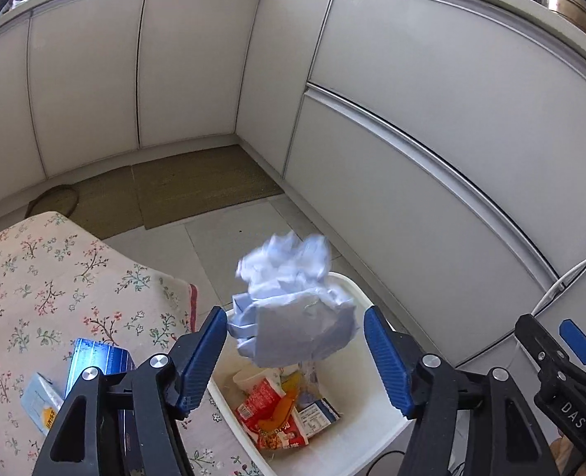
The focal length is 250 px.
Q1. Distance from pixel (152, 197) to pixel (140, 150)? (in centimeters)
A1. 24.2

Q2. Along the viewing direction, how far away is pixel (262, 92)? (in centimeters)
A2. 75.6

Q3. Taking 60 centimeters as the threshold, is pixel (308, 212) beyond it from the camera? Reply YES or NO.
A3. YES.

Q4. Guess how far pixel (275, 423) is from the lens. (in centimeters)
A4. 34.5

